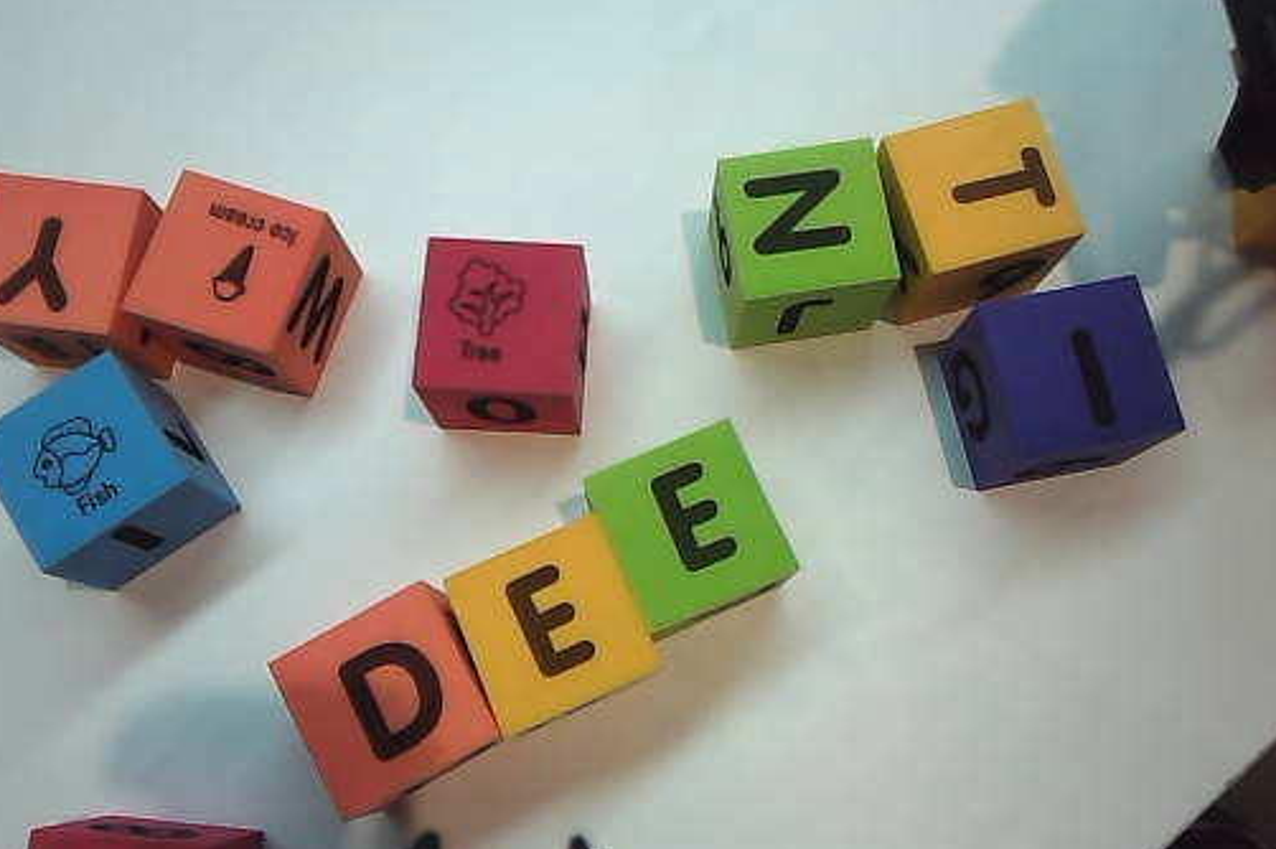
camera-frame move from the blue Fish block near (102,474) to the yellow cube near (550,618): 13.6 cm to the right, 4.2 cm down and 1.3 cm back
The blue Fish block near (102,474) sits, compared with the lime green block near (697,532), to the left in the photo.
